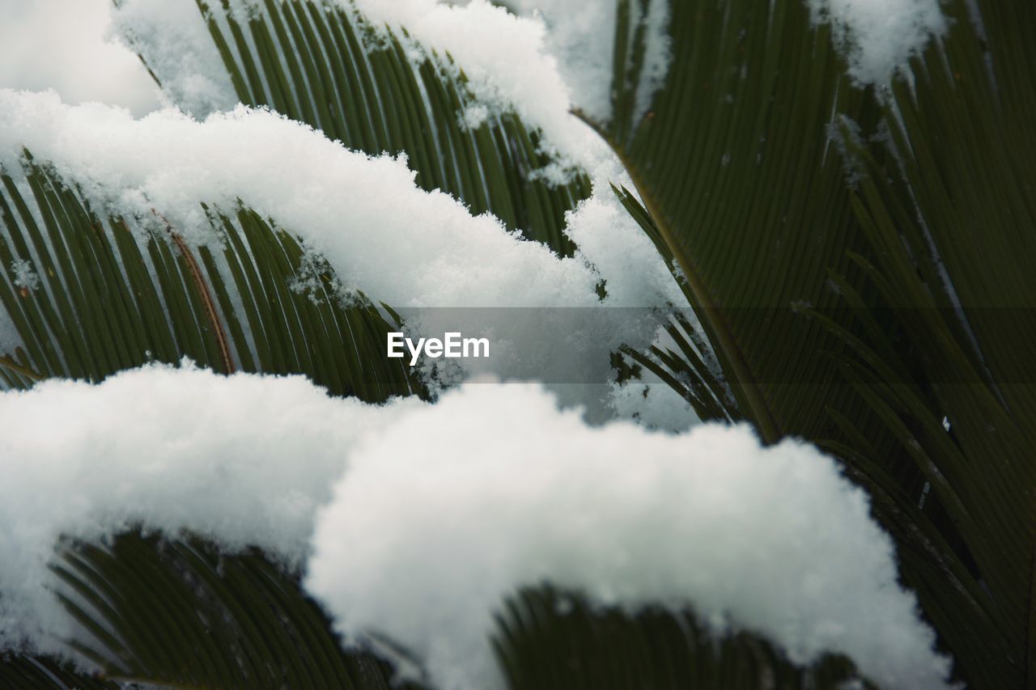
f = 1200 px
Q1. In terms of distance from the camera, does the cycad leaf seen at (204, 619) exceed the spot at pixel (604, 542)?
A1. yes

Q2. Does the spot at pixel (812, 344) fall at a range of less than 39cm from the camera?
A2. no

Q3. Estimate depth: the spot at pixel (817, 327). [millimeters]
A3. Depth: 806mm.

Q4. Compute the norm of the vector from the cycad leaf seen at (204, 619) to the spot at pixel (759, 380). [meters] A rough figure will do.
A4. About 0.39m.

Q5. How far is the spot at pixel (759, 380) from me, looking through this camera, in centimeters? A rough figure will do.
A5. The spot at pixel (759, 380) sits about 82cm away.

